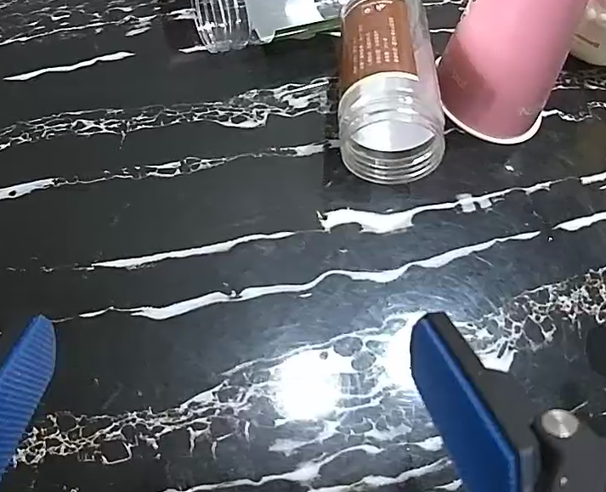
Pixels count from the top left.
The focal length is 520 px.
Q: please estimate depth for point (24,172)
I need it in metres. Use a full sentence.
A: The distance between the lens and point (24,172) is 0.274 m.
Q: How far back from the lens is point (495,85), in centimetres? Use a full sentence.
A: Point (495,85) has a depth from the camera of 29.9 cm.
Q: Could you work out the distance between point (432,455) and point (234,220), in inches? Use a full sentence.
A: The estimated distance from point (234,220) to point (432,455) is 6.3 in.
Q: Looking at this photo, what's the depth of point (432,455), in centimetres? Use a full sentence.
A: The distance between the lens and point (432,455) is 23.5 cm.
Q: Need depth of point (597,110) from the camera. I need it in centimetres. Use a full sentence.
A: The estimated depth of point (597,110) from the camera is 36.6 cm.
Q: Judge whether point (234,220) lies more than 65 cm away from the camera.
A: no
